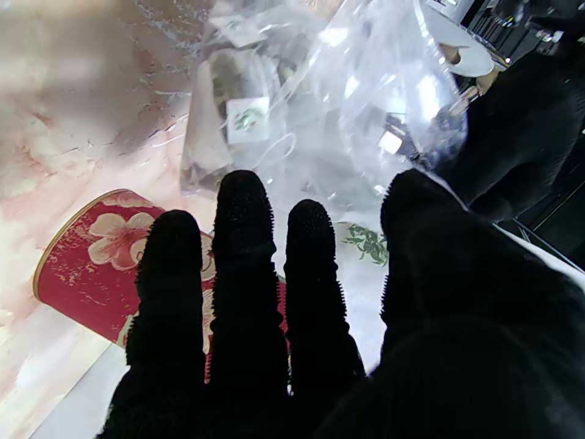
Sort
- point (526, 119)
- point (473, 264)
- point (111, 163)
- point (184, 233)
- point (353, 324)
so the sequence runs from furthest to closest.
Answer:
point (353, 324), point (111, 163), point (526, 119), point (184, 233), point (473, 264)

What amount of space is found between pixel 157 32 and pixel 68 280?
0.168 meters

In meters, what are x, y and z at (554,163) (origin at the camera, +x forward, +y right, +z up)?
(0.198, 0.162, 0.034)

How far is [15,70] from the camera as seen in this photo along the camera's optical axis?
0.456ft

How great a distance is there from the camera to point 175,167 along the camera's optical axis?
0.343 metres

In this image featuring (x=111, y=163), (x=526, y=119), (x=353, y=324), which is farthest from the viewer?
(x=353, y=324)

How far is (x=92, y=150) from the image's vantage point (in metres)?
0.210

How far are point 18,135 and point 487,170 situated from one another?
0.809ft

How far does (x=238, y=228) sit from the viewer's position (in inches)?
4.00

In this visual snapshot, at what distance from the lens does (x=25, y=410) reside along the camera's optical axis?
0.309 m

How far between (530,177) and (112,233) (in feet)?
0.898

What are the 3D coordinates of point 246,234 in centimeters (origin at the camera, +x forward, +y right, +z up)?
(10.2, -1.4, -0.4)

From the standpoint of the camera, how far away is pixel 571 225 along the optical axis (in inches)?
99.92

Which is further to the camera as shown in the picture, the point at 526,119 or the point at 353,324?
the point at 353,324

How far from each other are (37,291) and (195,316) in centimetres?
19.1

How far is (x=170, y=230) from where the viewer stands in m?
0.107

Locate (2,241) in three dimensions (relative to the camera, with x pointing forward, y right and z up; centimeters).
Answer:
(18.1, -15.4, -1.1)

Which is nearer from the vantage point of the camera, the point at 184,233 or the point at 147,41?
the point at 184,233

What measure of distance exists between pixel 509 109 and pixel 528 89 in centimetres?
1.6

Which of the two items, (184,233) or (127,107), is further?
(127,107)

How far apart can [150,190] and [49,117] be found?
0.150 meters

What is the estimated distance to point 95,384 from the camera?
42.1cm

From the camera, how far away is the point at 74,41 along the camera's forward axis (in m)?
0.157
